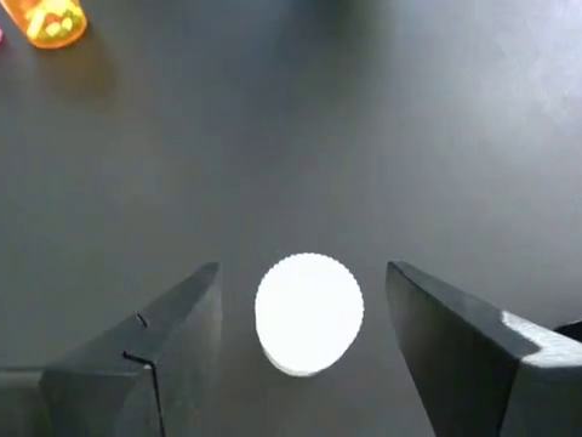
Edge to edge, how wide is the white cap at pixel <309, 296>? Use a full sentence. The estimated width of the white cap at pixel <309, 296> is 3.1 cm.
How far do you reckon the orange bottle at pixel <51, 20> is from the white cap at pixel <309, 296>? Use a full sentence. The Euclidean distance from the orange bottle at pixel <51, 20> to the white cap at pixel <309, 296> measures 23.6 cm.
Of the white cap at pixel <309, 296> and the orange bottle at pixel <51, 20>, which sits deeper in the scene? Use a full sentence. Between the white cap at pixel <309, 296> and the orange bottle at pixel <51, 20>, the more distant from the lens is the orange bottle.
